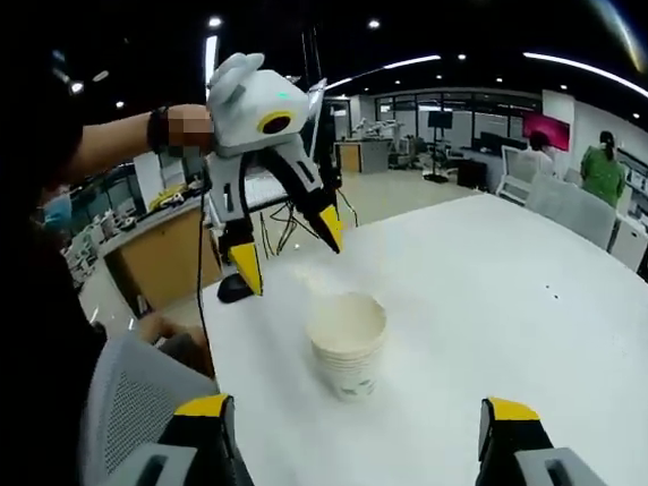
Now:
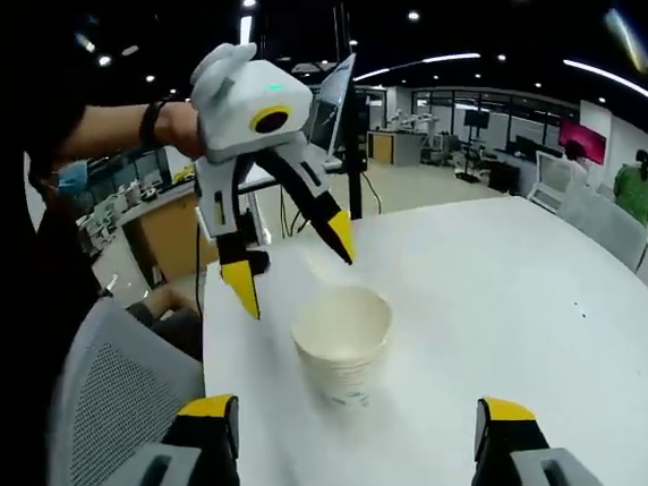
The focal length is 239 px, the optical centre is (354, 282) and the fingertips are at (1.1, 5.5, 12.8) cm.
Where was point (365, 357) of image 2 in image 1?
[365, 350]
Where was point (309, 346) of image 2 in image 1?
[321, 343]
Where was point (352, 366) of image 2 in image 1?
[355, 358]
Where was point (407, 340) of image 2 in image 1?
[401, 338]
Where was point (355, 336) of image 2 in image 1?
[358, 332]
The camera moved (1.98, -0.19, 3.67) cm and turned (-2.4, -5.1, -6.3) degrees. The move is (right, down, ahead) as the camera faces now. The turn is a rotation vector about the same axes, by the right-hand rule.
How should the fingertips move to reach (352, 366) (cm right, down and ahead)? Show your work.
In image 1: (355, 358)
Lens distortion: small
With the camera's turn undone = (355, 358) rotated by (2.4, 5.1, 6.3) degrees = (368, 348)
Parallax in y = 348 − 366 = -18 px
Pixels from centre = 348 − 282 = 66 px
Depth = (focal length × move down − pixels from centre × move ahead) ÷ parallax = (239 × (-0.19) − 66 × 3.67) ÷ (-18) = (-45.41 − 242.22) ÷ (-18) = -287.63 ÷ (-18) = 16.0 cm
Right of the camera ≈ -0.1 cm
Down from the camera ≈ 5.8 cm
Offset = (right, down, depth) − fingertips = (-0.1, 5.8, 16.0) − (1.1, 5.5, 12.8) = (-1.2, 0.3, 3.2) cm
Between the fingers? no
